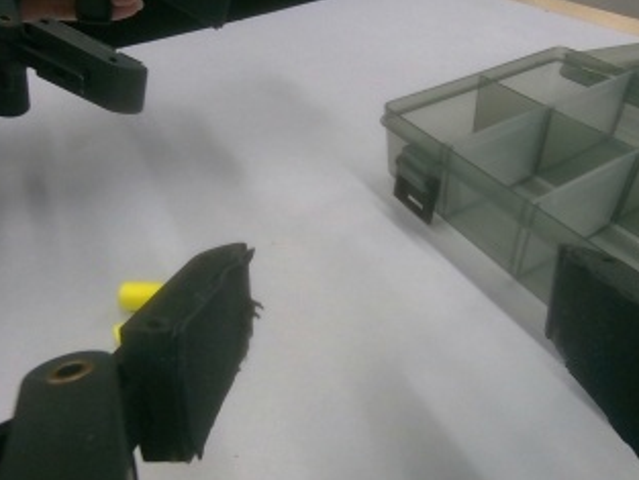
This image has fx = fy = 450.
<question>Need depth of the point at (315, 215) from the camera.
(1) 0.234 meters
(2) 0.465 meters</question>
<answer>(1)</answer>
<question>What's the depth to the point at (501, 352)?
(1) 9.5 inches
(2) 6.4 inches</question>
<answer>(2)</answer>
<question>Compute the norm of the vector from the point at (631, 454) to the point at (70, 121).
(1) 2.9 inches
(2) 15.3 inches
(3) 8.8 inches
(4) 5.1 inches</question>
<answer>(2)</answer>
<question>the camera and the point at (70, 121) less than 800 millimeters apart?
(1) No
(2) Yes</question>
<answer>(2)</answer>
